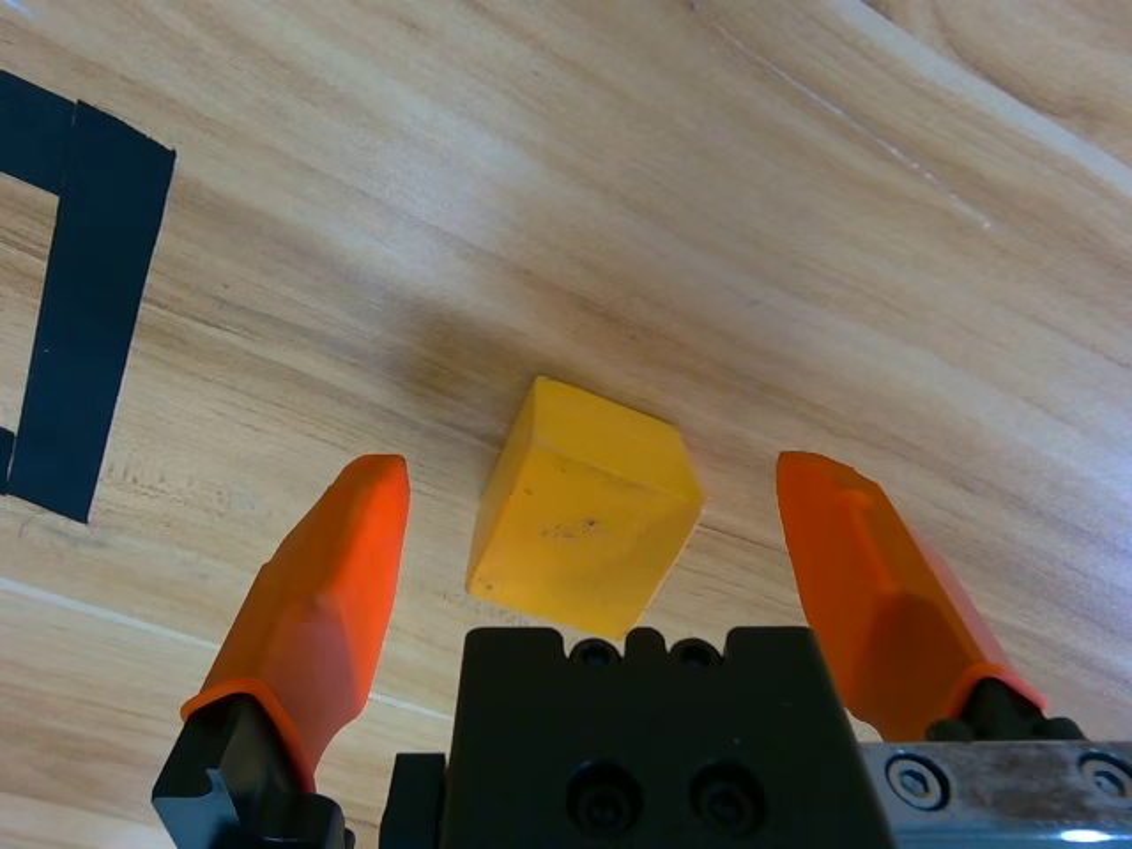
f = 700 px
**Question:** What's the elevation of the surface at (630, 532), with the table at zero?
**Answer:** Relative to the table, the height of the surface at (630, 532) is 0.040 m.

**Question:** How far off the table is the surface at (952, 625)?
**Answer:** Measured up from the table, the surface at (952, 625) is at 0.086 m.

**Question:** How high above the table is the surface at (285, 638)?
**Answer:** Relative to the table, the height of the surface at (285, 638) is 0.085 m.

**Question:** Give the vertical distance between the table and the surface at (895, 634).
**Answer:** Relative to the table, the height of the surface at (895, 634) is 0.079 m.

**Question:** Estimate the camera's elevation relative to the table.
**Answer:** The camera is 0.158 m above the table.

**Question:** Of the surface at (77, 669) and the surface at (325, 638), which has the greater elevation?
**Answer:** Of the surface at (77, 669) and the surface at (325, 638), the surface at (325, 638) is higher.

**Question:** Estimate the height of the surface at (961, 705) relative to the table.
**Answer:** Relative to the table, the height of the surface at (961, 705) is 0.094 m.

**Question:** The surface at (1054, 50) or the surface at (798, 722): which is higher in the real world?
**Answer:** The one that's higher is the surface at (798, 722).

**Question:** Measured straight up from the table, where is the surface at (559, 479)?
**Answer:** Measured up from the table, the surface at (559, 479) is at 0.040 m.

